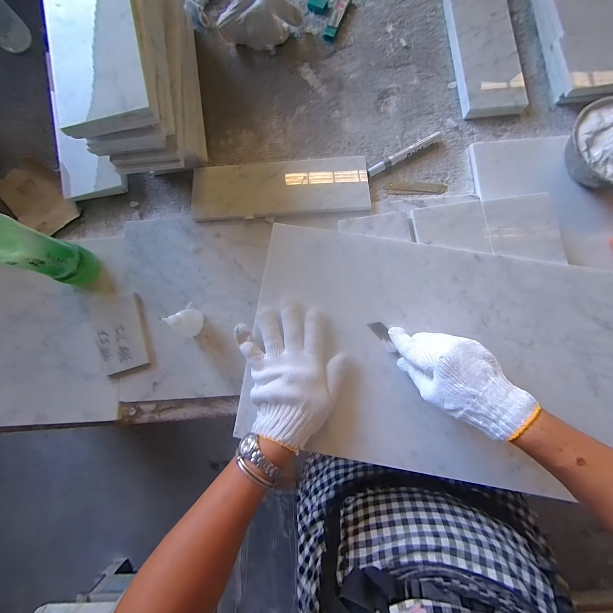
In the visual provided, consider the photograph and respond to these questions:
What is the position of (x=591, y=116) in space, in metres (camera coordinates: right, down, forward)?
(0.437, -0.292, 0.407)

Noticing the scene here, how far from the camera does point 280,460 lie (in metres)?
0.296

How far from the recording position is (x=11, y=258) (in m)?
0.322

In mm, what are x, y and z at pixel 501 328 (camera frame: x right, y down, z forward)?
(266, 29, 360)

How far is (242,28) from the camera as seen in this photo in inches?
18.40

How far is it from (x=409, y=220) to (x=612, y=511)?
361 millimetres

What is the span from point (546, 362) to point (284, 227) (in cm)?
39.8

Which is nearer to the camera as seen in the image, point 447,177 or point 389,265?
point 389,265

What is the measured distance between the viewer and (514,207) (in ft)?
1.289

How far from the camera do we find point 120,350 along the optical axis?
417mm

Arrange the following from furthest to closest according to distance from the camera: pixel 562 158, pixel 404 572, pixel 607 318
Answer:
pixel 562 158 → pixel 607 318 → pixel 404 572

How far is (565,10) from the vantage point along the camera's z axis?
449 millimetres

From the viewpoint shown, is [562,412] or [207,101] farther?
[207,101]

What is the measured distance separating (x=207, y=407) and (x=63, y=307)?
0.926ft

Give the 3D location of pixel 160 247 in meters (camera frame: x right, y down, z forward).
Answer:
(-0.245, -0.099, 0.446)

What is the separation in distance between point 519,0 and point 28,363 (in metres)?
1.076

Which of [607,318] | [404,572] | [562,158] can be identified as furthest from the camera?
[562,158]

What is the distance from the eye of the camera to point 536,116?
0.470 meters

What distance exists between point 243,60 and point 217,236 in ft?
1.184

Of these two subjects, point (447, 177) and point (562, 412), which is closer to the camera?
point (562, 412)

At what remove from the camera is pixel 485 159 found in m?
0.455

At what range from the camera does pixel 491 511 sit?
15.45 inches

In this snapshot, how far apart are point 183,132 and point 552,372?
61.4 centimetres
